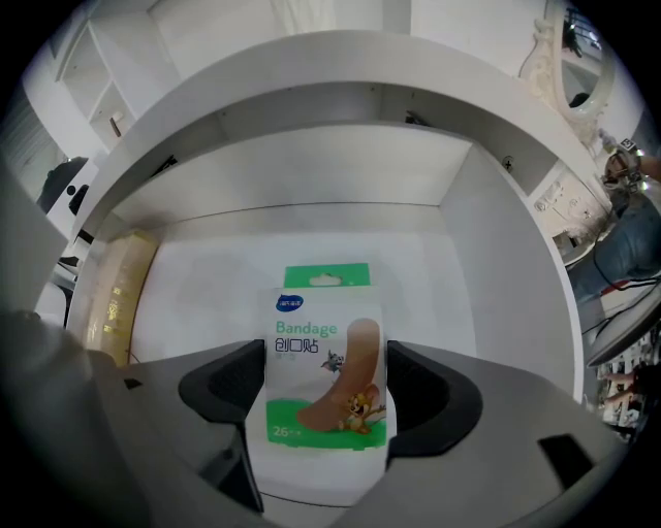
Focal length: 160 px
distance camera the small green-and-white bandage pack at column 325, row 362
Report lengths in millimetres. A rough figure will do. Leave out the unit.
77
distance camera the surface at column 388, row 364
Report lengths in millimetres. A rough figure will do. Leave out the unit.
77
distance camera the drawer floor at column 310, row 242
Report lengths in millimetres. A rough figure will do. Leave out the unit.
141
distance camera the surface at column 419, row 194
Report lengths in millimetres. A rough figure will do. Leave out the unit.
135
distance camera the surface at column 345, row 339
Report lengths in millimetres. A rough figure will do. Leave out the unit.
82
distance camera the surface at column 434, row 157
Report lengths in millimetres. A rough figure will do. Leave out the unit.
96
